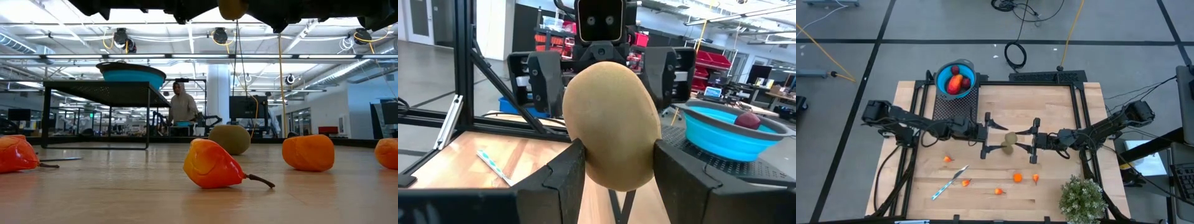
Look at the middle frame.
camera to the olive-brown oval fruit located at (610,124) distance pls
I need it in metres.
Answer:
0.096 metres.
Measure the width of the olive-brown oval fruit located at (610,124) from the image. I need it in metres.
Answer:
0.042 metres.
